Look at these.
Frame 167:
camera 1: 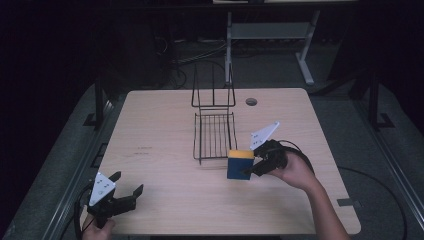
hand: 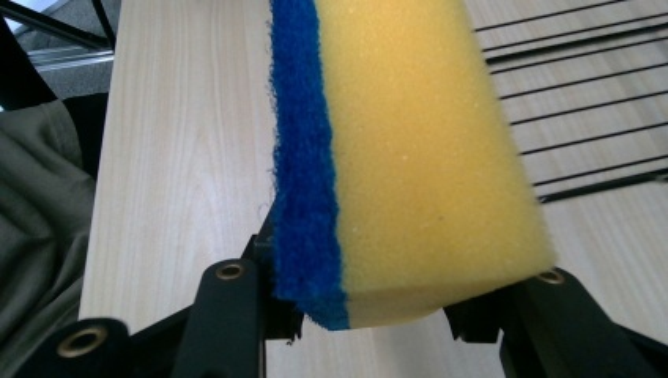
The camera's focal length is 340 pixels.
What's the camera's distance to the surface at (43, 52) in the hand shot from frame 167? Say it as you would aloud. one hundred twenty-four centimetres
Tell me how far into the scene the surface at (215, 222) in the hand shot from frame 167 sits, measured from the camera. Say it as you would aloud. twenty-one centimetres
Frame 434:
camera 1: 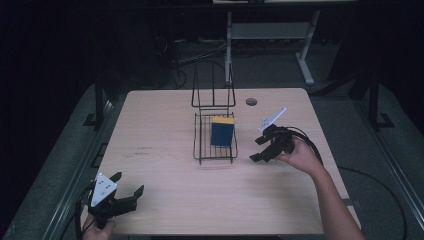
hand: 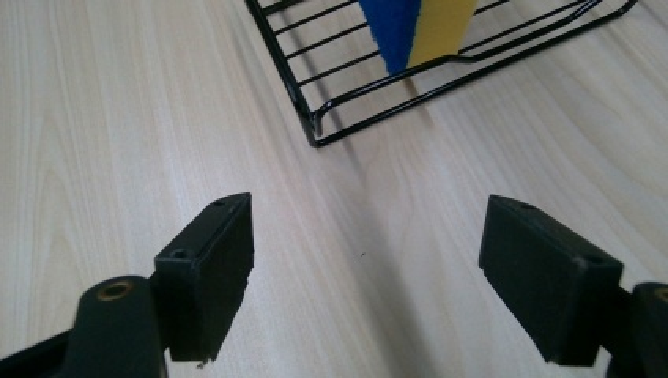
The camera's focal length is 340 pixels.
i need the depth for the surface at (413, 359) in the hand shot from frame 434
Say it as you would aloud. fifteen centimetres
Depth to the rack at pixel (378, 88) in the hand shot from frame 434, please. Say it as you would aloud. eighteen centimetres
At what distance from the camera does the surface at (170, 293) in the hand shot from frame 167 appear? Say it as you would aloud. nineteen centimetres
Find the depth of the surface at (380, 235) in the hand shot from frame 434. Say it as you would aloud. seventeen centimetres
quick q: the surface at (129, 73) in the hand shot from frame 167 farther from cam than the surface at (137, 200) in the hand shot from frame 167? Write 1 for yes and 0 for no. 1
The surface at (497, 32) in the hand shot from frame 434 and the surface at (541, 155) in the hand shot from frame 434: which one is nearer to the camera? the surface at (541, 155) in the hand shot from frame 434
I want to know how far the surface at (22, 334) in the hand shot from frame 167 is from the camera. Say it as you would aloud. twenty-seven centimetres
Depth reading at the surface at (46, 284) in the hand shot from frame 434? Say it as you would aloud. eighteen centimetres
